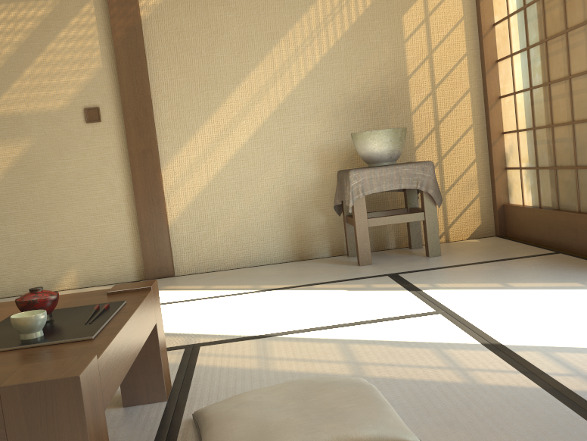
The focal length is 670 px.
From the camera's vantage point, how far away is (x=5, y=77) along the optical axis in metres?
4.52

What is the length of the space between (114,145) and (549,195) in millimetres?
2858

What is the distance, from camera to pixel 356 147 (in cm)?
428

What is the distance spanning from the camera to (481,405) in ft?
5.53

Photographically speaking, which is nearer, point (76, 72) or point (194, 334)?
point (194, 334)

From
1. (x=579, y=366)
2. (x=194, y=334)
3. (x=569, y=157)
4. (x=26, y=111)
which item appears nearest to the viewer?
(x=579, y=366)

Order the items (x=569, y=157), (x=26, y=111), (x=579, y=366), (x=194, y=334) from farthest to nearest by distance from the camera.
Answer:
(x=26, y=111)
(x=569, y=157)
(x=194, y=334)
(x=579, y=366)

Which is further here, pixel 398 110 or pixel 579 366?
pixel 398 110

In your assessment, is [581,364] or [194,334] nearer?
[581,364]

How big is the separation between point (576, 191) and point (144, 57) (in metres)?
2.84

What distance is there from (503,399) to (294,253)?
10.1 ft

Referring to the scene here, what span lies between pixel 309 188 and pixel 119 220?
1.32m

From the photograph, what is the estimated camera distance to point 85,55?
4.54m

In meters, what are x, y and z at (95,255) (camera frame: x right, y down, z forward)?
(-1.35, 0.24, 4.64)

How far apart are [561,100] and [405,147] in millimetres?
1207

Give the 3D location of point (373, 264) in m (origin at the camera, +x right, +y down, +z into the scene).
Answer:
(0.49, 0.27, 4.13)

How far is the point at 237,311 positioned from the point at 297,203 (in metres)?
1.64

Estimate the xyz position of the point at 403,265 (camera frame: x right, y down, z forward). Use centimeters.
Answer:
(65, 27, 395)

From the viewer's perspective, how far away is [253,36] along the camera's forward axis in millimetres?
4607

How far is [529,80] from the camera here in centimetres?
418

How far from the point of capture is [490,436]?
4.92 ft

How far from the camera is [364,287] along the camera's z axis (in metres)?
3.41

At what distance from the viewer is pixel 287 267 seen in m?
4.39
